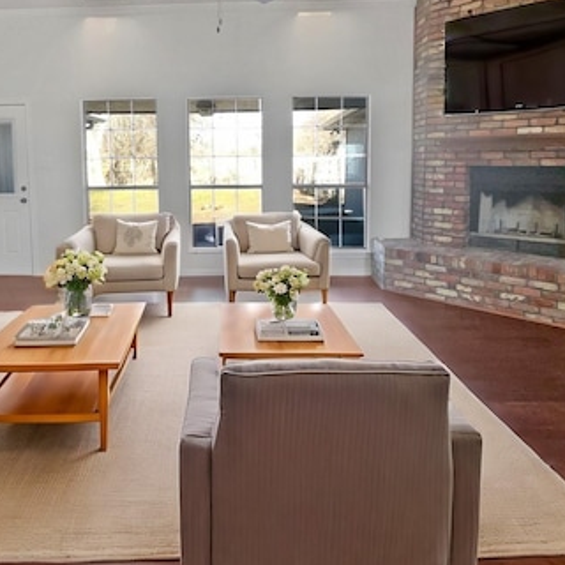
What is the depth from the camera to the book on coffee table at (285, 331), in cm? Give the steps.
Edges: (255, 330), (322, 330)
Physical span parallel to the image plane ≈ 39.9 cm
Span in pixels = 322 - 255 = 67 px
Focal length ≈ 550 px
Depth = focal length × physical span / span in pixels = 550 × 39.9 / 67 = 327.5 cm
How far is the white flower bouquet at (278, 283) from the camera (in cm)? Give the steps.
Edges: (254, 282), (308, 282)
Physical span parallel to the image plane ≈ 34.0 cm
Span in pixels = 308 - 254 = 54 px
Depth = focal length × physical span / span in pixels = 550 × 34.0 / 54 = 346.3 cm
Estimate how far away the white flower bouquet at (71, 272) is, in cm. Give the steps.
Edges: (44, 272), (107, 272)
Physical span parallel to the image plane ≈ 38.7 cm
Span in pixels = 107 - 44 = 63 px
Depth = focal length × physical span / span in pixels = 550 × 38.7 / 63 = 337.9 cm
